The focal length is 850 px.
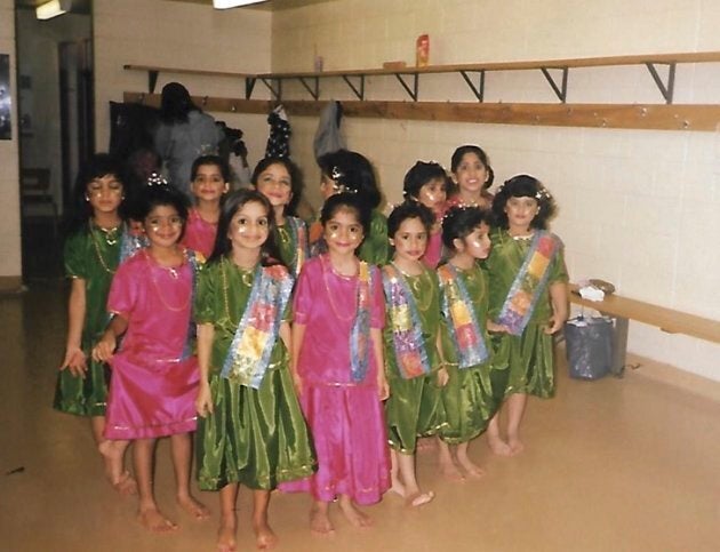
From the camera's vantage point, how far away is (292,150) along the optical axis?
730 centimetres

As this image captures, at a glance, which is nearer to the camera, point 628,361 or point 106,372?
point 106,372

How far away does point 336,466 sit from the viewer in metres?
2.63

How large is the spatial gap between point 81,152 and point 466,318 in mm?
5005

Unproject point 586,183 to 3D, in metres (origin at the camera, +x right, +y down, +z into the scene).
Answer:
(1.18, -0.48, 4.41)

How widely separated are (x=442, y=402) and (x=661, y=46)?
6.81 feet

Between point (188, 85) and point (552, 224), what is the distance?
3729 mm

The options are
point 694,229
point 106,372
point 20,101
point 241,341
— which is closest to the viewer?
point 241,341

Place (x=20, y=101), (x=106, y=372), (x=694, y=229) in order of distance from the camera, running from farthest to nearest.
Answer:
1. (x=20, y=101)
2. (x=694, y=229)
3. (x=106, y=372)

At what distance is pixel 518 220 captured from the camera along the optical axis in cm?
320

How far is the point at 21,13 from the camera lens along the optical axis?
6.89 meters

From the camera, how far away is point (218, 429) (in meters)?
2.45

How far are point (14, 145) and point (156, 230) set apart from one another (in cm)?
391

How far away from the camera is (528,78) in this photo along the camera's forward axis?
15.4 ft

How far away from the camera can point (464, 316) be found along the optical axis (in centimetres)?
295

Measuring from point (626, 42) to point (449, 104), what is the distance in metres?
1.38

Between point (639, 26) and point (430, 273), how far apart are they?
1.96 m

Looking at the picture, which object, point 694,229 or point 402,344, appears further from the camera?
point 694,229

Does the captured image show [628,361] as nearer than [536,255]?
No

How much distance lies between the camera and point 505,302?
320 cm

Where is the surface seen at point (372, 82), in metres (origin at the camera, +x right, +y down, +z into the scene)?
(0.09, -1.41, 6.20)

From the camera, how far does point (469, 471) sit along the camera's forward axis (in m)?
3.12

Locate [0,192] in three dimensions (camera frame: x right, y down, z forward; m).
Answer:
(-2.53, -0.59, 5.96)
